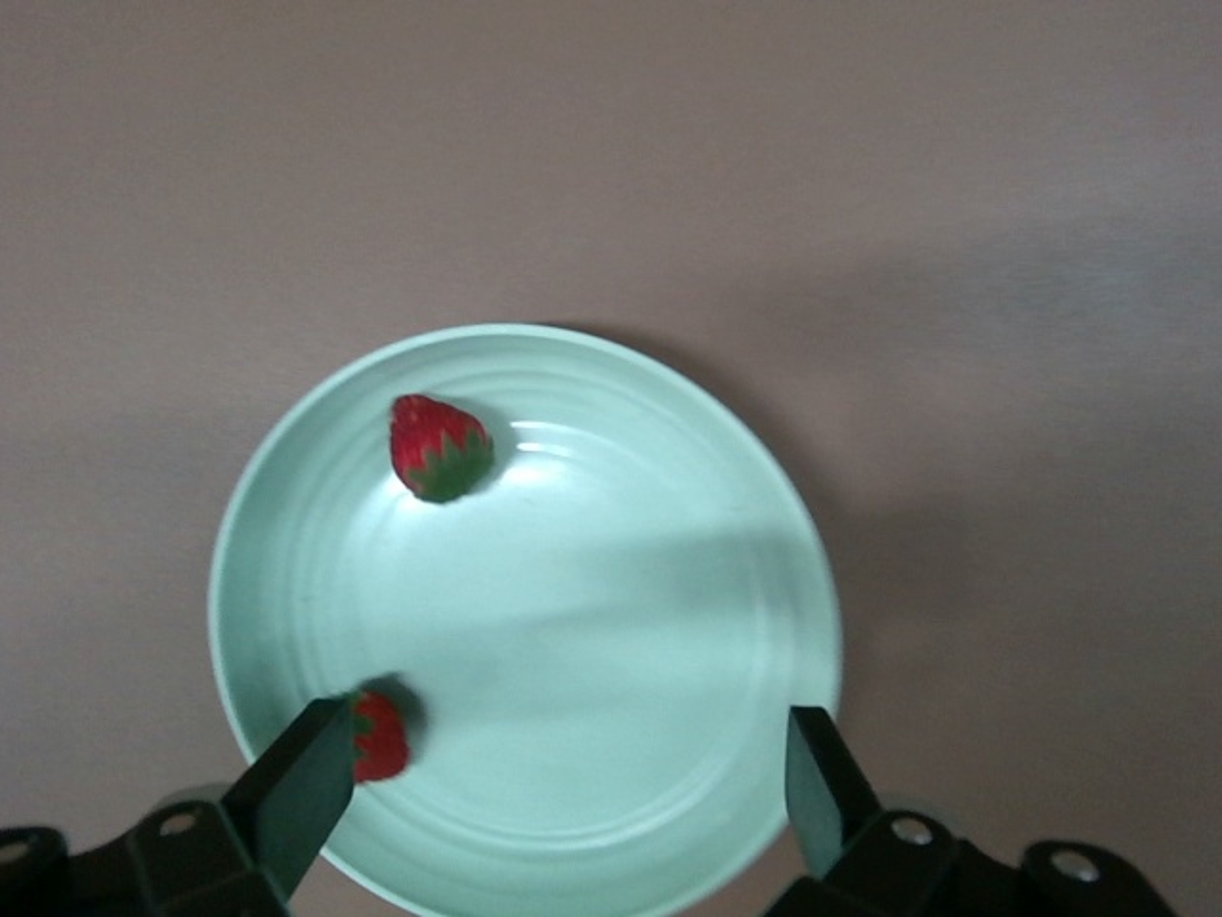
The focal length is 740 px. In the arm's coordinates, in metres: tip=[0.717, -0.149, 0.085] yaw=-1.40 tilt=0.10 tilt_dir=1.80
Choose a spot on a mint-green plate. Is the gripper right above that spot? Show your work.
Mint-green plate: at (608, 625)
Going straight down, the gripper lands at: (611, 630)
Gap right in the image ≈ -0.002 m
Gap up in the image ≈ 0.001 m
Image right, in the arm's axes = (cos(yaw), sin(yaw)) = (cos(-1.40), sin(-1.40)) = (0.170, -0.985)
Image up, in the arm's axes = (-sin(yaw), cos(yaw)) = (0.985, 0.170)
Move = gap right * image right + gap up * image up = -0.002 * (0.170, -0.985) + 0.001 * (0.985, 0.170) = (0.001, 0.002) m
Goal = tip + move = (0.717, -0.149) + (0.001, 0.002) = (0.718, -0.147) m
Distance to move = sqrt(0.001^2 + 0.002^2) = 0.002 m
Lined up (within 0.02 m)? 0.002 < 0.02, so yes
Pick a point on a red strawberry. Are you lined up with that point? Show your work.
Red strawberry: at (440, 444)
Going straight down, the gripper lands at: (611, 630)
Gap right in the image ≈ -0.046 m
Gap up in the image ≈ 0.065 m
Image right, in the arm's axes = (cos(yaw), sin(yaw)) = (cos(-1.40), sin(-1.40)) = (0.170, -0.985)
Image up, in the arm's axes = (-sin(yaw), cos(yaw)) = (0.985, 0.170)
Move = gap right * image right + gap up * image up = -0.046 * (0.170, -0.985) + 0.065 * (0.985, 0.170) = (0.056, 0.056) m
Goal = tip + move = (0.717, -0.149) + (0.056, 0.056) = (0.773, -0.093) m
Distance to move = sqrt(0.056^2 + 0.056^2) = 0.079 m
Lined up (within 0.02 m)? 0.079 >= 0.02, so no
